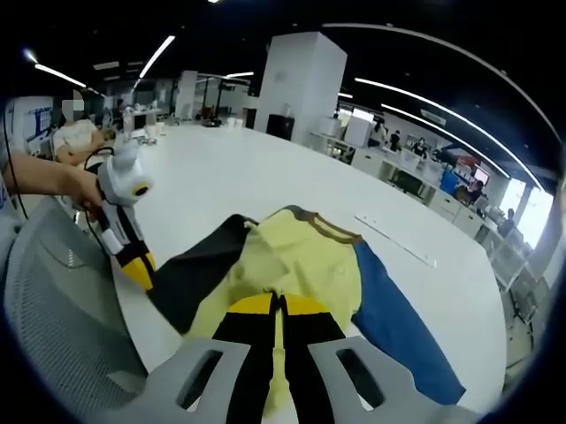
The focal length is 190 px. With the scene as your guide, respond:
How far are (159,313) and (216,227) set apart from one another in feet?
0.680

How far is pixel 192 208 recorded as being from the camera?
1.296 ft

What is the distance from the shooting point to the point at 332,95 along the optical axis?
9.223ft

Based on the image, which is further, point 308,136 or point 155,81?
point 155,81

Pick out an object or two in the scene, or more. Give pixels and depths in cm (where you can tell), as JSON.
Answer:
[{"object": "thin white strip", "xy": [393, 237], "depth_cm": 46.1}, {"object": "yellow fabric", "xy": [292, 261], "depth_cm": 31.7}, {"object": "blue sleeve", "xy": [393, 327], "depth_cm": 21.6}, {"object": "chair", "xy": [53, 300]}, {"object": "seated person", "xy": [75, 137]}]

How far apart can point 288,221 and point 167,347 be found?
1.037 feet

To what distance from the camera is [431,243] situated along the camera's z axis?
0.471 meters

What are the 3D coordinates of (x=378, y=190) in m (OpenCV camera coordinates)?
(0.471, -0.105, 0.793)

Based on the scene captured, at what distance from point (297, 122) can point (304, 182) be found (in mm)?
2378

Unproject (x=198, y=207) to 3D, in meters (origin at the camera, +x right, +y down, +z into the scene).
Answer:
(-0.187, -0.013, 0.407)

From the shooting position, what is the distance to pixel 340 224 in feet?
1.518

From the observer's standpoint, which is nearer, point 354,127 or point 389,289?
point 389,289

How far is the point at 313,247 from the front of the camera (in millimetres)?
359

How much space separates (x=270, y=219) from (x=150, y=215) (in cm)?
26.7

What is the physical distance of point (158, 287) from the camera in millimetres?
211

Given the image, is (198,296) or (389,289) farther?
(389,289)

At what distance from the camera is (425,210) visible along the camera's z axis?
73.6cm

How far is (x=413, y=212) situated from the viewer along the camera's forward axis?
26.18 inches
